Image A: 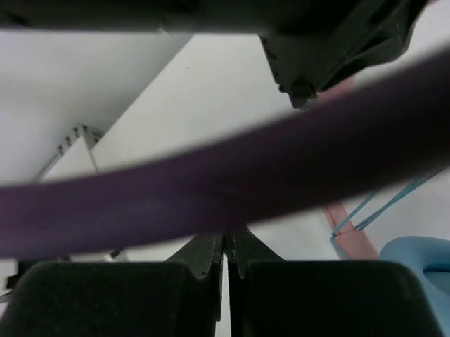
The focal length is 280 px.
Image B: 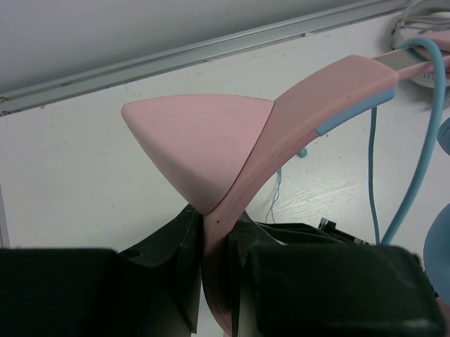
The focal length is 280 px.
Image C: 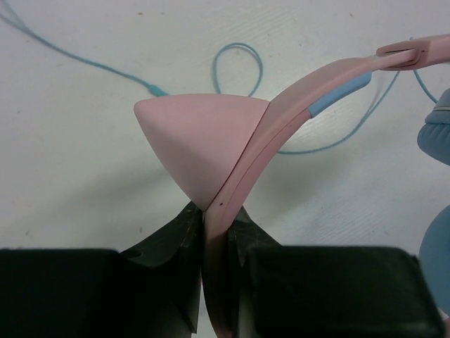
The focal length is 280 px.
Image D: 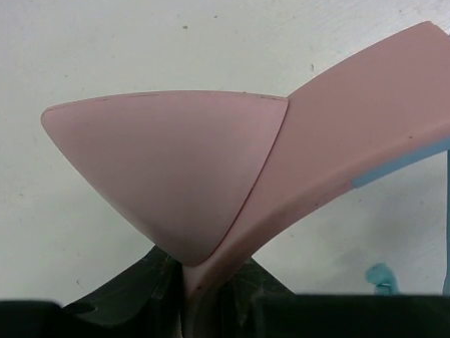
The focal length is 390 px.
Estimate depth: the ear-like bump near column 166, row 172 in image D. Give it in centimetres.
Roughly 8.2 centimeters.

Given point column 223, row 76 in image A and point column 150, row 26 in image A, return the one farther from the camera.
Point column 223, row 76 in image A.

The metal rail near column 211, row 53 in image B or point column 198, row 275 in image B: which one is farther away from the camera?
The metal rail near column 211, row 53 in image B.

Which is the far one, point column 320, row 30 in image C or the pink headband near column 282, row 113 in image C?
Point column 320, row 30 in image C.

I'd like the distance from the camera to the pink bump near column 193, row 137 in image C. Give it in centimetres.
Roughly 9.6 centimeters.

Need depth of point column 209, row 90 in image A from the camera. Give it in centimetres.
Roughly 44.9 centimeters.

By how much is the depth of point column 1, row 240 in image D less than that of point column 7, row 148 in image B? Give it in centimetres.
11.9 centimeters.

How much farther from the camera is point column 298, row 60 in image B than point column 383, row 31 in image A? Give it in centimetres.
39.3 centimeters.

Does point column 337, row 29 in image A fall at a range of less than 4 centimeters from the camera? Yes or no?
No.

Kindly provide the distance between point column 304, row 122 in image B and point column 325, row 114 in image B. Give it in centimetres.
Roughly 0.7 centimeters.

